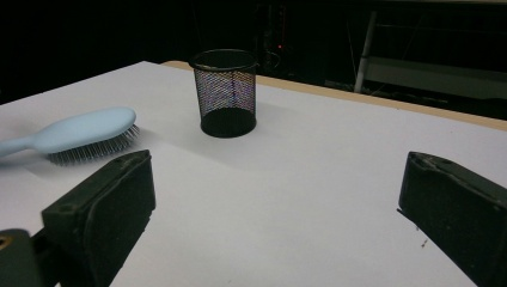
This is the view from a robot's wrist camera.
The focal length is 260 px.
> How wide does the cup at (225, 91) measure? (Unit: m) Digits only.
0.075
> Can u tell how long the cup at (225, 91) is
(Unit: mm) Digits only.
127
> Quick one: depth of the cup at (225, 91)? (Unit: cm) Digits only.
32.0
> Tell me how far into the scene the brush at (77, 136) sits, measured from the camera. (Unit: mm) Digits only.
299
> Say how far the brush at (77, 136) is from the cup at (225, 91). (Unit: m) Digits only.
0.180
